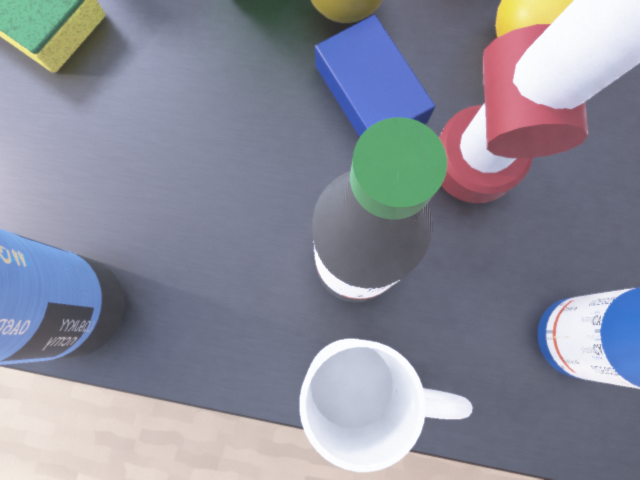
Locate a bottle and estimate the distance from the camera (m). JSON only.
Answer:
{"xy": [379, 210], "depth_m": 0.166}

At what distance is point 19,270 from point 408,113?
27.2 cm

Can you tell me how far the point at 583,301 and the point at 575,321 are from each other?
0.018 meters

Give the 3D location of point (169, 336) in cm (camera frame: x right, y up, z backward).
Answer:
(-11.3, -7.2, -37.8)

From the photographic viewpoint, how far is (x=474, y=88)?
0.413 metres

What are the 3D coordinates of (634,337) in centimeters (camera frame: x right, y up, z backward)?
(16.7, -5.2, -26.7)

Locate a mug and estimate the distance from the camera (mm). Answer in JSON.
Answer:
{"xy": [368, 405], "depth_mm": 364}

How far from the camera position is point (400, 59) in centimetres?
38.4

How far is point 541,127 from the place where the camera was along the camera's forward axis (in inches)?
10.37

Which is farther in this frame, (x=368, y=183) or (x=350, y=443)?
(x=350, y=443)

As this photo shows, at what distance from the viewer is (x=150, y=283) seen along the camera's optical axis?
1.265 ft

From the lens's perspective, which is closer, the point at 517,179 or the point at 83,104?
the point at 517,179

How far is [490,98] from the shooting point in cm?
28.5

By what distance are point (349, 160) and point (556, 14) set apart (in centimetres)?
17.8

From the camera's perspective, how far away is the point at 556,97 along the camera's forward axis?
0.252 m

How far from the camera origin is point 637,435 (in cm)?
36.3

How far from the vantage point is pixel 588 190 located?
396 mm

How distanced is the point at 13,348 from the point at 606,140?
0.437 meters

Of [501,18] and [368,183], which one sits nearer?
[368,183]
